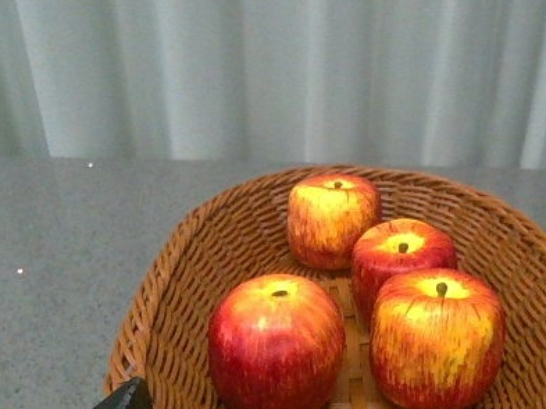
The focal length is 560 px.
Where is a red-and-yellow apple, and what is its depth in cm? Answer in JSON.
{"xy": [277, 338], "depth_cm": 25.4}
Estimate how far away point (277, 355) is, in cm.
25.3
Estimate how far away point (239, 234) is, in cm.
40.9
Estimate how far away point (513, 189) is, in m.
0.619
